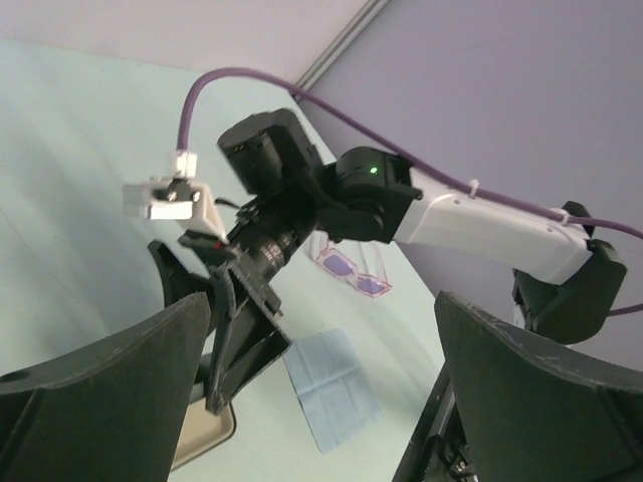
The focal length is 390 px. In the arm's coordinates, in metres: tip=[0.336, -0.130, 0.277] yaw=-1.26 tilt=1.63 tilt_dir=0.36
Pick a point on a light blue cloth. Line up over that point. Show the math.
Light blue cloth: at (338, 401)
Going straight down, the gripper lands at: (90, 455)
Error right in the image ≈ 0.267 m
Error up in the image ≈ 0.116 m
Image right, in the arm's axes = (cos(yaw), sin(yaw)) = (cos(-1.26), sin(-1.26)) = (0.306, -0.952)
Image up, in the arm's axes = (-sin(yaw), cos(yaw)) = (0.952, 0.306)
Move = error right × image right + error up × image up = 0.267 × (0.306, -0.952) + 0.116 × (0.952, 0.306) = (0.192, -0.219) m
New position = tip + move = (0.336, -0.130) + (0.192, -0.219) = (0.528, -0.349) m
Length of the move = √(0.192² + (-0.219)²) = 0.291 m
Lined up before moving (within 0.02 m)? 0.291 ≥ 0.02, so no
